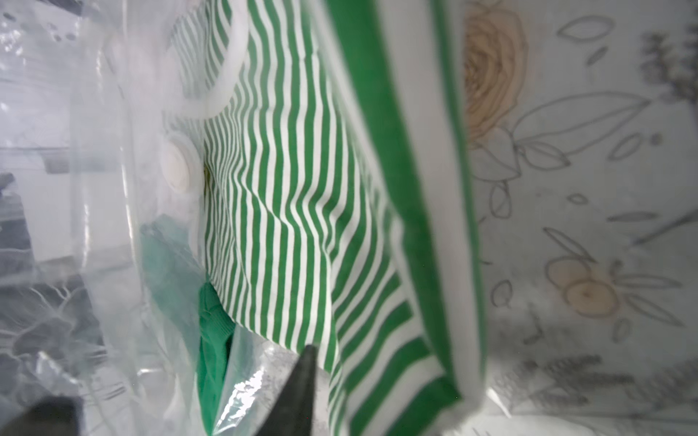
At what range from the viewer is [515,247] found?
3.07 inches

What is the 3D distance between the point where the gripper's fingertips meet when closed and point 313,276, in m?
0.056

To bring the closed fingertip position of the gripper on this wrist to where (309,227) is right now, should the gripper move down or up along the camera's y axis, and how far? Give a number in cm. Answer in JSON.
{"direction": "up", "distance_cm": 4.5}

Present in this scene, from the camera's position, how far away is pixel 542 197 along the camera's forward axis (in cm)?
7.1

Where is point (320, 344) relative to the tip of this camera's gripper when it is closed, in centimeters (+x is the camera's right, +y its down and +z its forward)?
(-1.6, 2.0, 5.1)

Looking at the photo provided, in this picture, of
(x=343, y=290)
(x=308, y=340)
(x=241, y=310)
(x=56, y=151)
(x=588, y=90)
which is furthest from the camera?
(x=56, y=151)

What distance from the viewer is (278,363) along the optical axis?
7.60 inches

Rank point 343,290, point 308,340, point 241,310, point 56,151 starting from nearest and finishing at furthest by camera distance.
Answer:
1. point 343,290
2. point 308,340
3. point 241,310
4. point 56,151

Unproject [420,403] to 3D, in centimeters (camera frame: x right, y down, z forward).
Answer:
(2.7, 6.1, 8.7)

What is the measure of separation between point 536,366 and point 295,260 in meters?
0.119

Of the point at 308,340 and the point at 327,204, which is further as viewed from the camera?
the point at 308,340

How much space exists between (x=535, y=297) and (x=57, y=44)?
0.607m

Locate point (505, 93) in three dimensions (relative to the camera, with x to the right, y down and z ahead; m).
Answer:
(0.048, -0.034, 0.073)

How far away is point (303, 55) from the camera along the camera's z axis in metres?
0.110

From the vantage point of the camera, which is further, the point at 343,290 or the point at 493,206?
the point at 343,290

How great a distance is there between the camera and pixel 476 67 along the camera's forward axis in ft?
0.250

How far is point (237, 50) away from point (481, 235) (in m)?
0.158

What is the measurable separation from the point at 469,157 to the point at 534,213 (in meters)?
0.025

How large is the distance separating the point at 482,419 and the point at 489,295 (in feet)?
0.161

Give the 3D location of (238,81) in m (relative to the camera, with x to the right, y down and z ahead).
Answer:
(-0.065, -0.077, 0.149)

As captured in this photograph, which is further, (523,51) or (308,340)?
(308,340)

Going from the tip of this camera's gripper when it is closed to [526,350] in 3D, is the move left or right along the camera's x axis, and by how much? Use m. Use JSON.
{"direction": "right", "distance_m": 0.060}

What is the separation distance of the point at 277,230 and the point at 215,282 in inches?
5.02

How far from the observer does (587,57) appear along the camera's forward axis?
6.1 centimetres

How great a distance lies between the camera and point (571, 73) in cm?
6.3

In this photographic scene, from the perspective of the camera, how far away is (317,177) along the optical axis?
0.124 meters

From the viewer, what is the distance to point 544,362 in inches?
3.09
